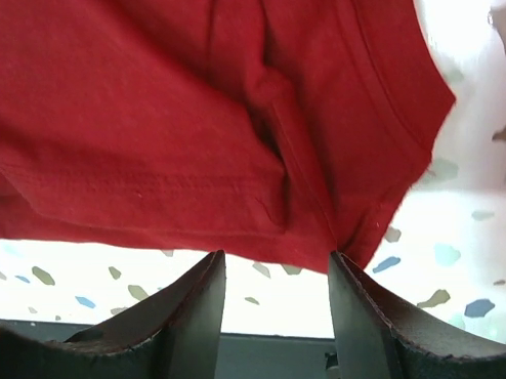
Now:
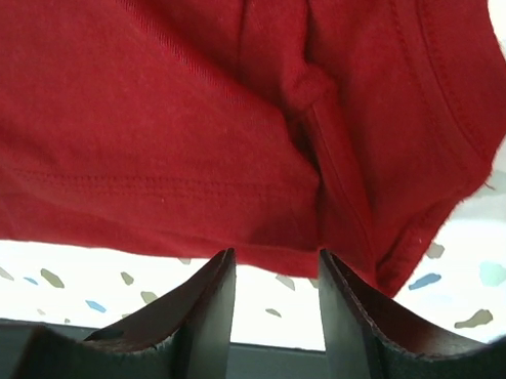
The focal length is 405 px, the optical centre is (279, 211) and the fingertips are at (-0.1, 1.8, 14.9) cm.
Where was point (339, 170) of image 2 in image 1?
[300, 161]
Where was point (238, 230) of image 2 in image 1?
[213, 221]
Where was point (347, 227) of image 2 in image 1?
[311, 214]
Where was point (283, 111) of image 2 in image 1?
[247, 108]
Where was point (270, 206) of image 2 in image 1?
[242, 196]
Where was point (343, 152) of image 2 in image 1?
[302, 144]
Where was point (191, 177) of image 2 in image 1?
[169, 172]
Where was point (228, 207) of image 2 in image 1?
[204, 199]
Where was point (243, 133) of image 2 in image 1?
[215, 130]
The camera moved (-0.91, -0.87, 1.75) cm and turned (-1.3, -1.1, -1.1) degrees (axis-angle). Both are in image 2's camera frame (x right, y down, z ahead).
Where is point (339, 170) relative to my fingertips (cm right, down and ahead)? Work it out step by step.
Same point in image 1: (300, 161)
Lens distortion: small
With the camera's turn undone = (300, 161) rotated by (1.3, 1.1, 1.1) degrees = (309, 152)
Parallax in x = 309 - 339 = -30 px
Pixels from centre = 309 - 279 = 30 px
Depth = (focal length * move right - pixels from centre * move ahead) / parallax = (405 * (-0.91) - 30 * 1.75) / (-30) = (-368.55 - 52.5) / (-30) = -421.05 / (-30) = 14.0 cm
Right of the camera = (x - centre x) * depth / focal length = (339 - 279) * 14.0 / 405 = 2.1 cm
Down from the camera = (y - centre y) * depth / focal length = (170 - 211) * 14.0 / 405 = -1.4 cm
From the fingertips = (right, down, depth) - fingertips = (2.1, -1.4, 14.0) - (-0.1, 1.8, 14.9) = (2.2, -3.2, -0.9) cm
Between the fingers? no
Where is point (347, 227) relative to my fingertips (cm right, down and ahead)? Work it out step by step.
Same point in image 1: (311, 214)
Lens distortion: small
With the camera's turn undone = (311, 214) rotated by (1.3, 1.1, 1.1) degrees = (319, 205)
Parallax in x = 319 - 347 = -28 px
Pixels from centre = 319 - 279 = 40 px
Depth = (focal length * move right - pixels from centre * move ahead) / parallax = (405 * (-0.91) - 40 * 1.75) / (-28) = (-368.55 - 70) / (-28) = -438.55 / (-28) = 15.7 cm
Right of the camera = (x - centre x) * depth / focal length = (347 - 279) * 15.7 / 405 = 2.6 cm
Down from the camera = (y - centre y) * depth / focal length = (227 - 211) * 15.7 / 405 = 0.6 cm
From the fingertips = (right, down, depth) - fingertips = (2.6, 0.6, 15.7) - (-0.1, 1.8, 14.9) = (2.7, -1.2, 0.8) cm
Between the fingers? maybe
